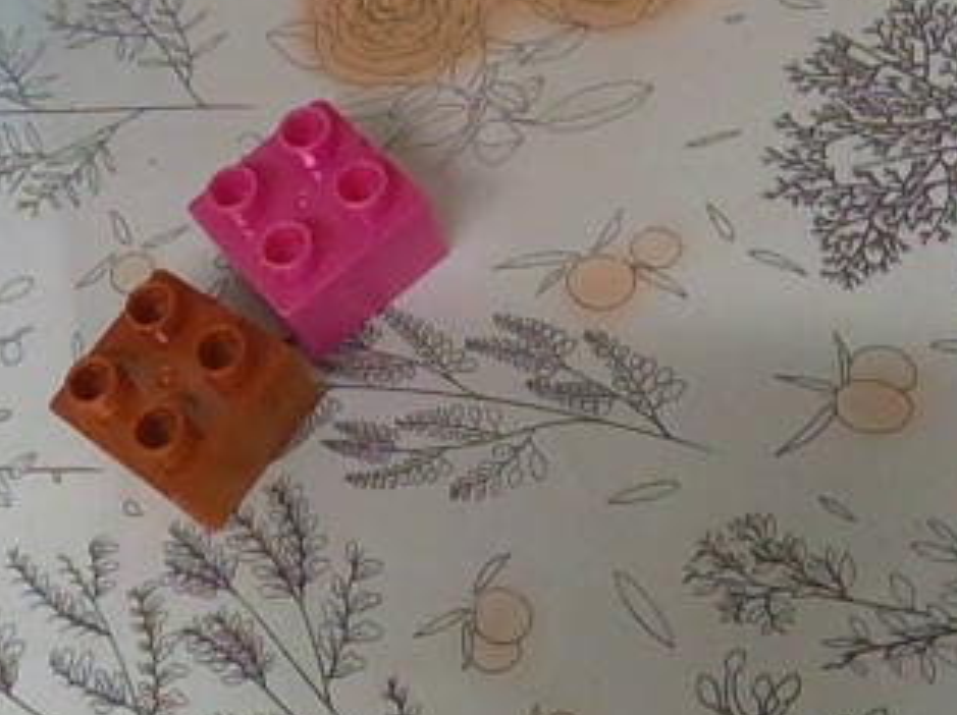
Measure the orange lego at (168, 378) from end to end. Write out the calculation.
Actual size ≈ 3.6 cm
Edges: (108, 332), (273, 458)
Apparent size = √((273 − 108)² + (458 − 332)²) = 208 px
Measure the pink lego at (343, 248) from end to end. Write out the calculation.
Actual size ≈ 3.6 cm
Edges: (258, 147), (390, 303)
Apparent size = √((390 − 258)² + (303 − 147)²) = 204 px
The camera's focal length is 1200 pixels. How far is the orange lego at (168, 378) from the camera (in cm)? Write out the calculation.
Distance = focal length × actual size / apparent size = 1200 × 3.6 / 208 = 20.8 cm
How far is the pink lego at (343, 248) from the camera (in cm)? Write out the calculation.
Distance = focal length × actual size / apparent size = 1200 × 3.6 / 204 = 21.2 cm
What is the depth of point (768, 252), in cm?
19.9
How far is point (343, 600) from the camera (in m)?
0.197
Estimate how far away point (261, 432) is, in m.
0.200
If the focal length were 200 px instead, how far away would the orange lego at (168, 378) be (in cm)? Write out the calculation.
Distance = focal length × actual size / apparent size = 200 × 3.6 / 208 = 3.5 cm
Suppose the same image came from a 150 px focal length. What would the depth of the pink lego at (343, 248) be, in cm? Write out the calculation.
Distance = focal length × actual size / apparent size = 150 × 3.6 / 204 = 2.6 cm
